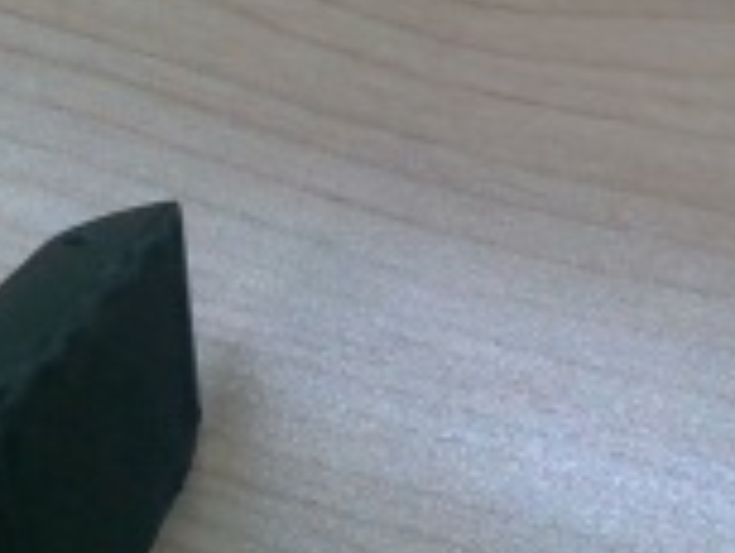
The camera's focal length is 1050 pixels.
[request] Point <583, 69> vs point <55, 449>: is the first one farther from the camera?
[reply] Yes
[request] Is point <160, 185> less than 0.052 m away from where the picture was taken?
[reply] No
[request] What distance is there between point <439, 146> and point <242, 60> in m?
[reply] 0.027 m
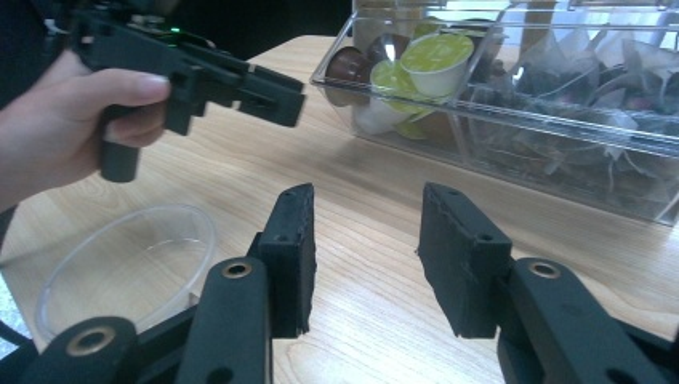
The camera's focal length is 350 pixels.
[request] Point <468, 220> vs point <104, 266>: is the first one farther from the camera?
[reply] No
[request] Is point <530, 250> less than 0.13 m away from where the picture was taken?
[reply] No
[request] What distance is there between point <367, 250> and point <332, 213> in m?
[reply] 0.050 m
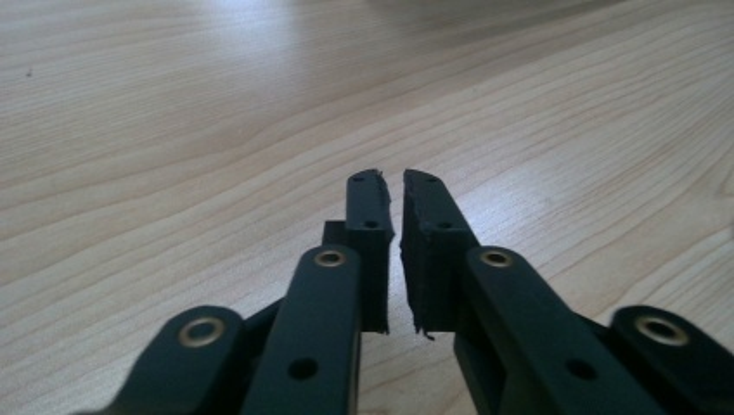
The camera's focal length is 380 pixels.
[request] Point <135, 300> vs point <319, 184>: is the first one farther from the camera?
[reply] No
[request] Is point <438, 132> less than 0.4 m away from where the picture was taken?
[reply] Yes
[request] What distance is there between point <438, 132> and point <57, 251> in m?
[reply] 0.163 m
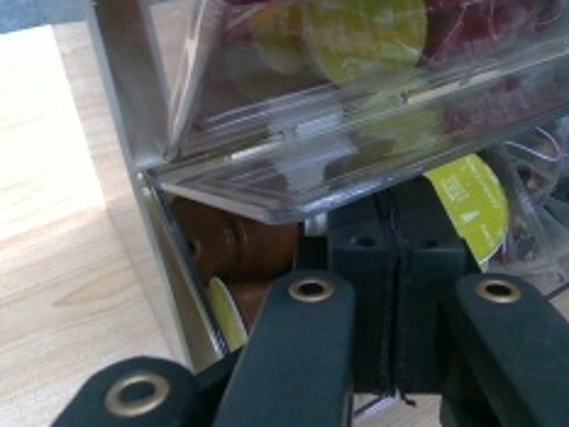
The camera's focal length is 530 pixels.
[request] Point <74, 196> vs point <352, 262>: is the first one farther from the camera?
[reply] Yes
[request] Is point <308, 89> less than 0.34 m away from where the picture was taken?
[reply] Yes
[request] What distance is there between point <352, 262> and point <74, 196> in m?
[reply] 0.243 m
